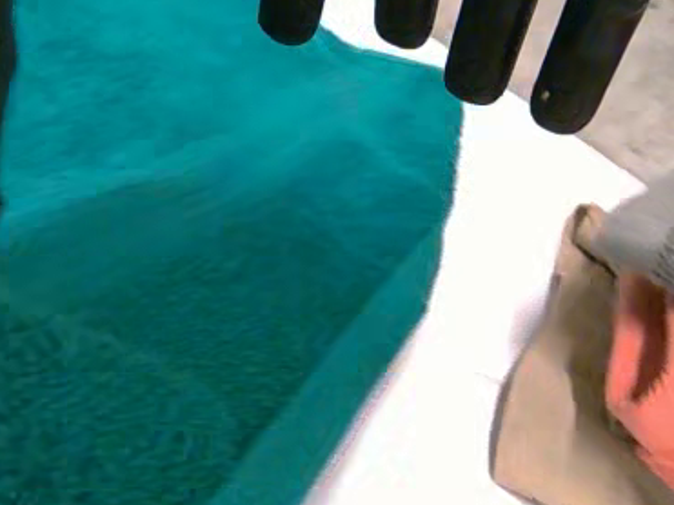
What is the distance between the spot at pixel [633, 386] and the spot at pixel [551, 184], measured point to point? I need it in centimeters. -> 26.5 cm
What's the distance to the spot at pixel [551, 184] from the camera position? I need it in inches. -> 17.6 in
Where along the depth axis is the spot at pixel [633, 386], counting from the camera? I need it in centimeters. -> 19.8 cm
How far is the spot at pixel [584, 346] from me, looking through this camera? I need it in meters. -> 0.257 m
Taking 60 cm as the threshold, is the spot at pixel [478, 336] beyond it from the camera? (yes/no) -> No
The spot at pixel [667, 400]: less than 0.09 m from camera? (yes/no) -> No
